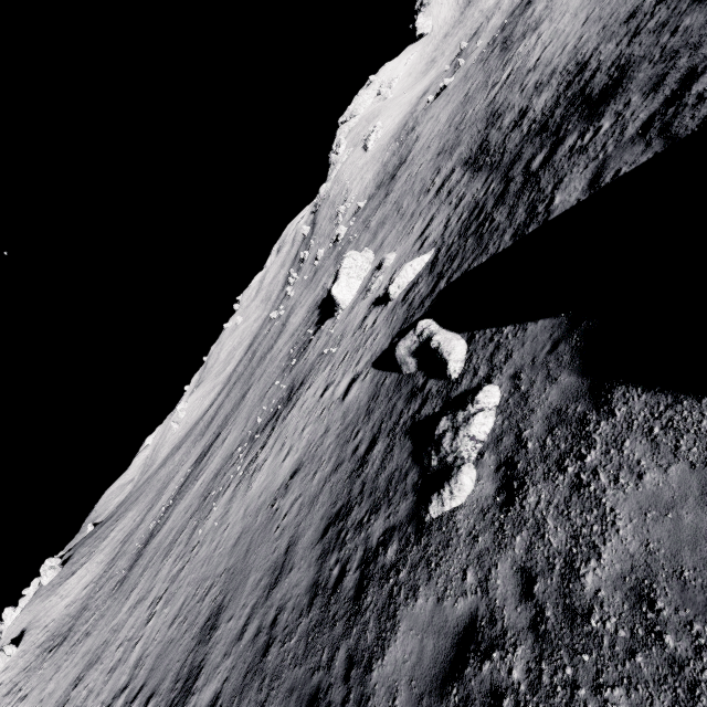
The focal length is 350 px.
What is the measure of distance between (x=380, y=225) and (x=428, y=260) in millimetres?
22338

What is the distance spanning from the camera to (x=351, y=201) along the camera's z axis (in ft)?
250

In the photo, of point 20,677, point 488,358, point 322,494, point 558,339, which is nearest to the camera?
point 558,339

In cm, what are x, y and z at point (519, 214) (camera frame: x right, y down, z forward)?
(557, -464, 1184)

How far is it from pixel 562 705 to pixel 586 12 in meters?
31.0

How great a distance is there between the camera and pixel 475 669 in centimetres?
472

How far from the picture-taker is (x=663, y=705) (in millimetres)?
3178

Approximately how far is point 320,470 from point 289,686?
6.50 meters

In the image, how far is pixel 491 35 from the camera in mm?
52531

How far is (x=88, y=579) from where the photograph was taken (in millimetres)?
49844

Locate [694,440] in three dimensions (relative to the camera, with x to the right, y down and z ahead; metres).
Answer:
(3.93, 1.00, 4.07)

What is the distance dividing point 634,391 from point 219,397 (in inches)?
3142

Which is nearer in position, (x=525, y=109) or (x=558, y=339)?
(x=558, y=339)

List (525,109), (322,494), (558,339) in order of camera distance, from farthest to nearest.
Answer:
(525,109), (322,494), (558,339)

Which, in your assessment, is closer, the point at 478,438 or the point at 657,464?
the point at 657,464

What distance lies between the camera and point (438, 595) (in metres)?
5.85

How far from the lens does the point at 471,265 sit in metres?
12.8

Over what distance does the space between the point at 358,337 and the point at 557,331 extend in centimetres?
1354

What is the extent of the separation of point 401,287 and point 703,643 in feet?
53.8

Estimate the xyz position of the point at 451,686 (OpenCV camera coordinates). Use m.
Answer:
(1.34, 4.57, 4.86)

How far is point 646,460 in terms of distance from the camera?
4.38 meters

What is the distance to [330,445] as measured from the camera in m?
14.2
